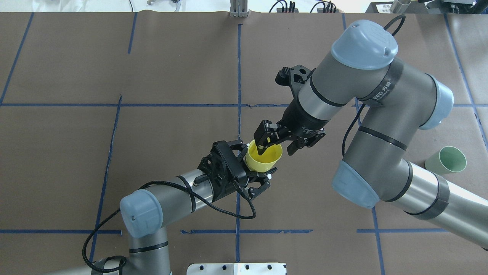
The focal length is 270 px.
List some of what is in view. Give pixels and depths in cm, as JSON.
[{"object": "aluminium frame post", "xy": [238, 8], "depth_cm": 99.0}, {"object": "green plastic cup", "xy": [450, 159], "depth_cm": 80.1}]
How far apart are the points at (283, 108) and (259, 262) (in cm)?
47.6
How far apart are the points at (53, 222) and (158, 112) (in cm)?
43.5
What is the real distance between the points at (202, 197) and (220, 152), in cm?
9.1
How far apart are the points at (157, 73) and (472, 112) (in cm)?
108.0
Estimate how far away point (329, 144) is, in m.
0.854
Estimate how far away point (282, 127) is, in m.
0.515
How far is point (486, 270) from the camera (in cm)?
72.8
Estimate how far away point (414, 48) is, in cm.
98.3
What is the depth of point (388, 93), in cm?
37.9
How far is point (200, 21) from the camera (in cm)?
102.4
